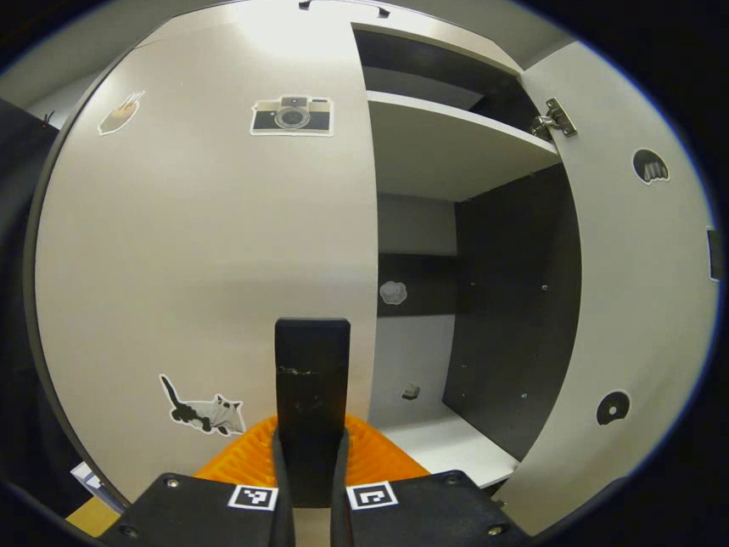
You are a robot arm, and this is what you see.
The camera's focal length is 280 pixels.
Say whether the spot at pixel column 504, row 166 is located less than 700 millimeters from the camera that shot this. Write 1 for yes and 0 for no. 1
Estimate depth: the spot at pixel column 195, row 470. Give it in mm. It's about 118 millimeters away.
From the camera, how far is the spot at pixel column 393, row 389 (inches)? 19.1 inches.
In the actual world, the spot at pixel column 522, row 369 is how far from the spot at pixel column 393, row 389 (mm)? Close to 259 millimeters.
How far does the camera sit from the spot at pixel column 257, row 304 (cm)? 13.6 centimeters from the camera.
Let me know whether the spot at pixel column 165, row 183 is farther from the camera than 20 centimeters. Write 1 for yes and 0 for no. 0
